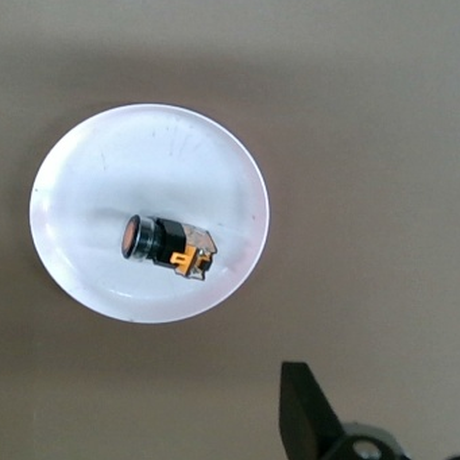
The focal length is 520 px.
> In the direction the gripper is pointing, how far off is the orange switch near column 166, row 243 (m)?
0.228 m
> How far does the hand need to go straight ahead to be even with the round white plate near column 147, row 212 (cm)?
26.1 cm
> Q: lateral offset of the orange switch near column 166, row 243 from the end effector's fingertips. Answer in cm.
Right by 1.3 cm
